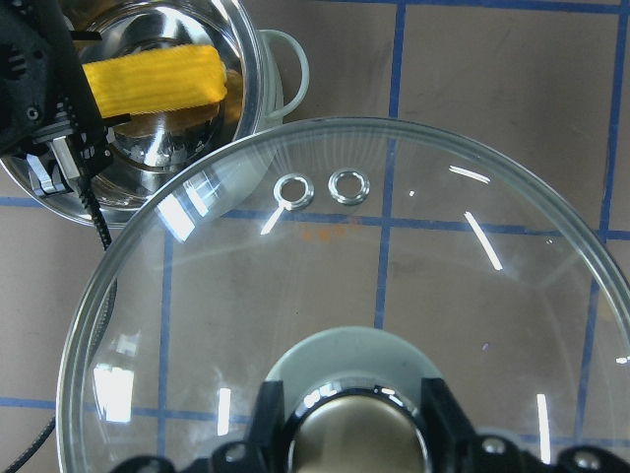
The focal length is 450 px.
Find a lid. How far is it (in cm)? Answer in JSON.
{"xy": [401, 229], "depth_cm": 48.3}
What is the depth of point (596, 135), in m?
0.484
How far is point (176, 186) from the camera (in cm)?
21.0
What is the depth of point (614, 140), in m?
0.484
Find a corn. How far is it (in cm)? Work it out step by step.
Location: (178, 78)
Opposite edges: (151, 51), (160, 110)
Size in pixels = sqrt((160 - 151)^2 + (110 - 51)^2) = 60 px
True size ≈ 5.1 cm
Depth = focal length * true size / size in pixels = 450 * 5.1 / 60 = 38.2 cm
